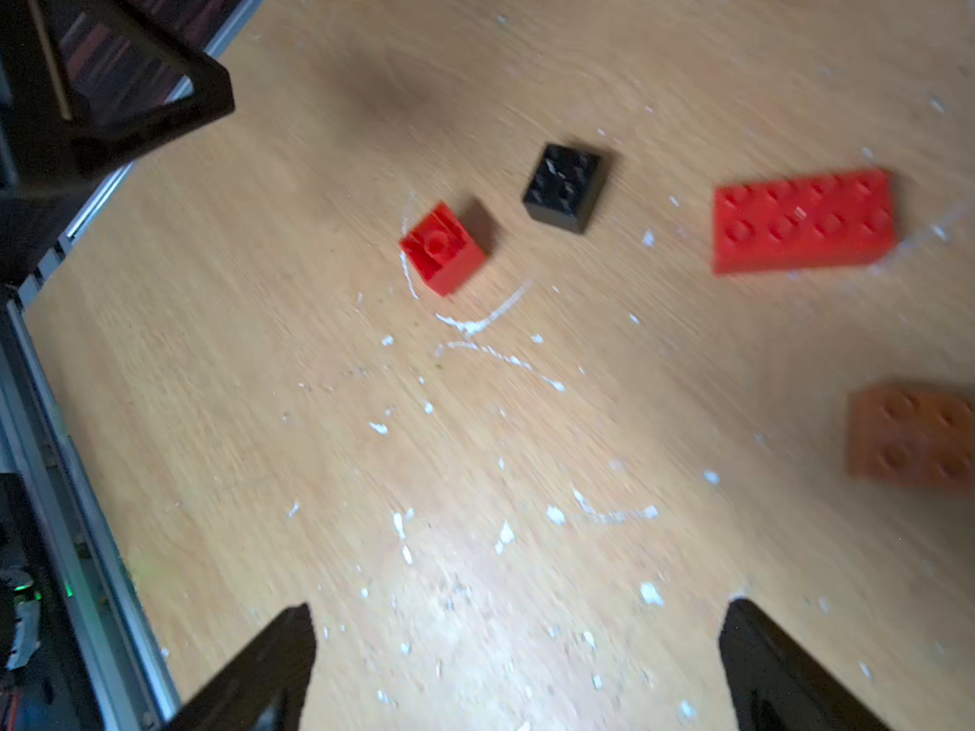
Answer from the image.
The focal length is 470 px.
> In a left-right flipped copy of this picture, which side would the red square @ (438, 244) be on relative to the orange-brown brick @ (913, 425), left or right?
right
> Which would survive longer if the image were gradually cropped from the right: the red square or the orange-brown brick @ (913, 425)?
the red square
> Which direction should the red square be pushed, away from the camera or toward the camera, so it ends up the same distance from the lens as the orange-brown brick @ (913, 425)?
toward the camera
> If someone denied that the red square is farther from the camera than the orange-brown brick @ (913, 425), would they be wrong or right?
wrong
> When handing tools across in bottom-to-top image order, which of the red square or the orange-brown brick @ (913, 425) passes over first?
the orange-brown brick
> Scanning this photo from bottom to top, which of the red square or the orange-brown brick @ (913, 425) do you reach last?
the red square
